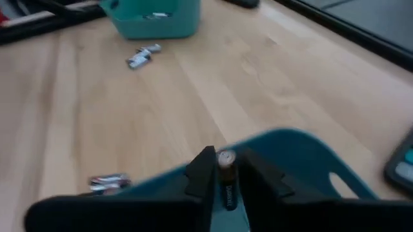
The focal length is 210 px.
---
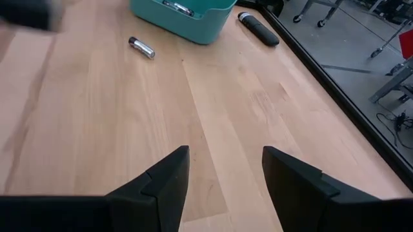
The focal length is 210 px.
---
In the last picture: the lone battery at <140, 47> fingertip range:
287 mm
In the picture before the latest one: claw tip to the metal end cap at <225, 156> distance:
14 mm
